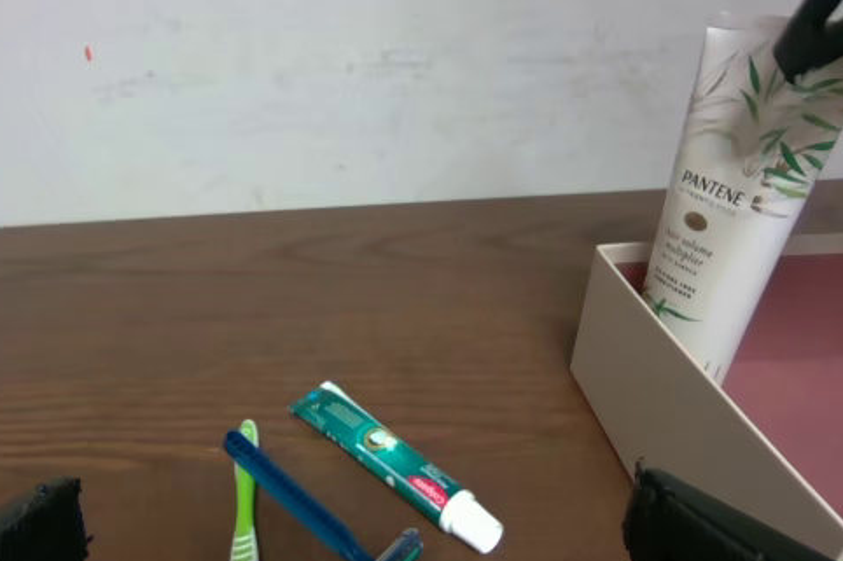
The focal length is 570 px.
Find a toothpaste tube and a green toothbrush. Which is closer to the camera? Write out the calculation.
Toothpaste tube: pixel (329, 411), depth ≈ 32.7 cm
Green toothbrush: pixel (243, 551), depth ≈ 25.1 cm
Depths: 25.1 < 32.7
Closer: green toothbrush
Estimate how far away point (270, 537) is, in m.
0.275
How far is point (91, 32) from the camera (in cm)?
50.9
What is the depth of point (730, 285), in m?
0.256
